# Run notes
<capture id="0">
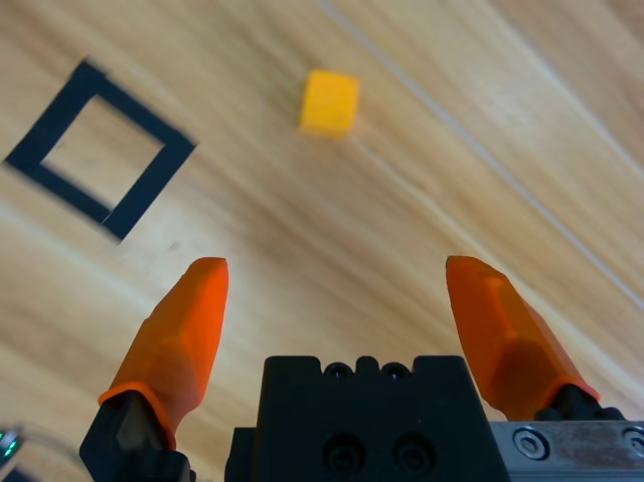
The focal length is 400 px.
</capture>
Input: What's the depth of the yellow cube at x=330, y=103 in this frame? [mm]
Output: about 292mm
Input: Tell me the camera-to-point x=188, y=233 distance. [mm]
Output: about 324mm
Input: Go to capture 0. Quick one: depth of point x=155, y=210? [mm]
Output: about 318mm
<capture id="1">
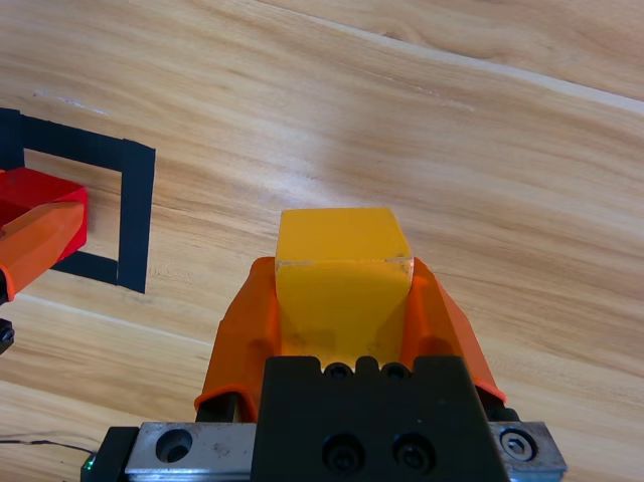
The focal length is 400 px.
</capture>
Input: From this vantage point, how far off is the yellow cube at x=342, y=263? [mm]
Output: about 113mm
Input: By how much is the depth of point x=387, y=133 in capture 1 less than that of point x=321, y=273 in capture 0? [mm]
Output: 133mm
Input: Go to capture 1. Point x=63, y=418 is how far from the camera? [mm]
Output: about 330mm
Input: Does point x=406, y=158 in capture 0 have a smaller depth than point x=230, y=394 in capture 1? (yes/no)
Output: no
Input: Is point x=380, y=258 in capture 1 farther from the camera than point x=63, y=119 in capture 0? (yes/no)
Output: no
